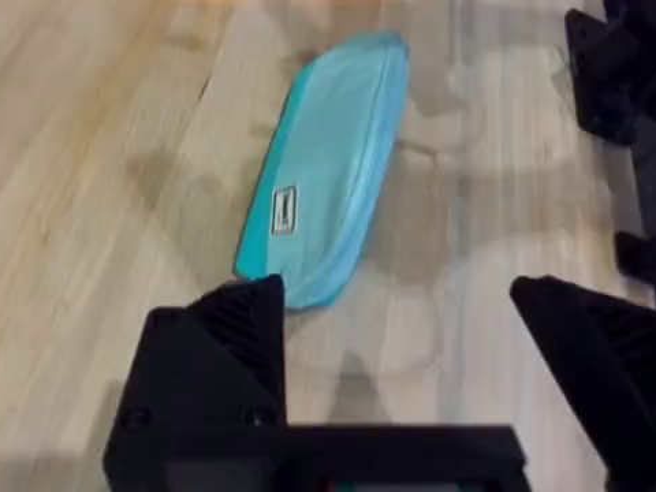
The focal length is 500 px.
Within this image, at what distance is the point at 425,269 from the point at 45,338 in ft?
0.90

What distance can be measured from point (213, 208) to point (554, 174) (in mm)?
347

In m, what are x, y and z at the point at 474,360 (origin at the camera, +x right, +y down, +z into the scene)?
(0.109, 0.086, 0.383)

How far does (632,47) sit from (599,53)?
40 millimetres

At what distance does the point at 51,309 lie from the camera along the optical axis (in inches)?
11.17

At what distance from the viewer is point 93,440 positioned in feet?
0.86

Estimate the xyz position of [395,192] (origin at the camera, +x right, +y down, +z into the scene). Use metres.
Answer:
(0.056, -0.045, 0.426)

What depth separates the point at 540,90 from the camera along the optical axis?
569 mm

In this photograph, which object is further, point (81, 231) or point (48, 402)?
point (81, 231)

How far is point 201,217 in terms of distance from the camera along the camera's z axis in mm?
348

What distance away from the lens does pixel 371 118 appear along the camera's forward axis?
0.30 metres

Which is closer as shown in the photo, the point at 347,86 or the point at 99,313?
the point at 99,313

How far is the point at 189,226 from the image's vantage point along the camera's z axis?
0.34 meters

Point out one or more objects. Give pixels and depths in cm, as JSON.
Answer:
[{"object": "bag", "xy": [324, 163], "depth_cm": 30.2}]

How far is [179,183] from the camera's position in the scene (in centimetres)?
35.3

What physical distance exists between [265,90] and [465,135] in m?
0.20

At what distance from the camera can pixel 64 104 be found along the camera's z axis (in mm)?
346
